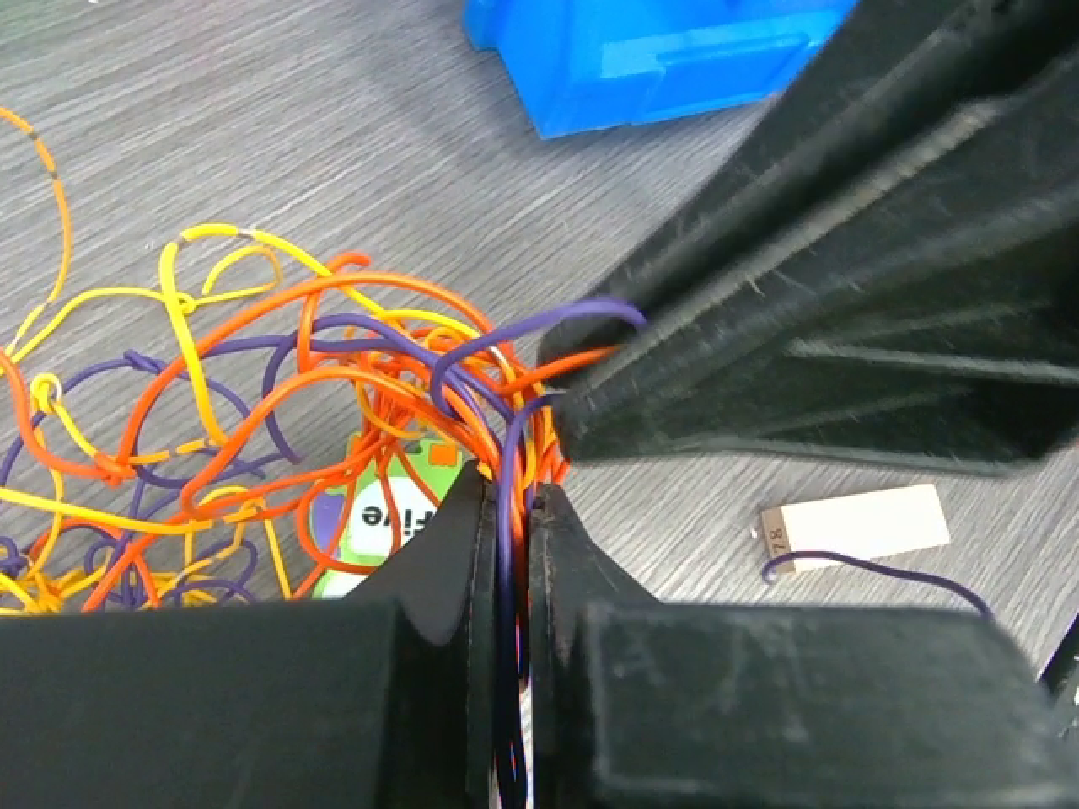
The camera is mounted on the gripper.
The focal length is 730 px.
[request] Does the wooden block near 877,523 need to move down or up in the image so that it reaches the blue bin near 614,63?
A. up
B. down
[reply] A.
[request] Toward which side of the frame must the blue bin near 614,63 be moved to get to the wooden block near 877,523? Select left or right.
A. right
B. left
[reply] A.
[request] Is the wooden block near 877,523 under 10 mm across?
A. No
B. Yes
[reply] A.
